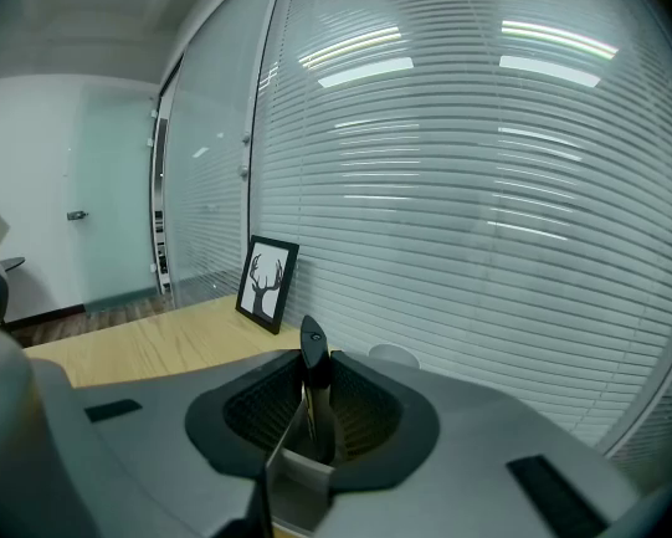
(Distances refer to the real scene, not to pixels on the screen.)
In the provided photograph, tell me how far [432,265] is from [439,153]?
18.3cm

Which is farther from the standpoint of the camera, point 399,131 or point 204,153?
point 204,153

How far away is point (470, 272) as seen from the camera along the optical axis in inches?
10.58

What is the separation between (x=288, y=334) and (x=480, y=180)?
462 millimetres

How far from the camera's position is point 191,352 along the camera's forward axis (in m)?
0.28

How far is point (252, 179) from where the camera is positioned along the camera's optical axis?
0.45m

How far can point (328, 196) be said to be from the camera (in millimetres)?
369

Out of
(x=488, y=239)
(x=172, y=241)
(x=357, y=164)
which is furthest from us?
(x=172, y=241)

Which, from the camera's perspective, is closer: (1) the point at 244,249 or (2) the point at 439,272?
(2) the point at 439,272

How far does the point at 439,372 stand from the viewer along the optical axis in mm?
321

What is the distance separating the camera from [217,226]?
23.05 inches

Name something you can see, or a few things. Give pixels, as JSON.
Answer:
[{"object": "remote control", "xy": [313, 373]}, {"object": "thin grey wall", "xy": [293, 472]}]

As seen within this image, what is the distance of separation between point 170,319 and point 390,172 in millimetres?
567

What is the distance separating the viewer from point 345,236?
0.37 m

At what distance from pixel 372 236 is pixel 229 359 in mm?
346

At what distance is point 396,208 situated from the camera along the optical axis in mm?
308

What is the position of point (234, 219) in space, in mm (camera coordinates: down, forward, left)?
(-155, 526, 319)

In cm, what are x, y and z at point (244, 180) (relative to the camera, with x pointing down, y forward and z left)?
(-23.8, 43.9, 24.6)
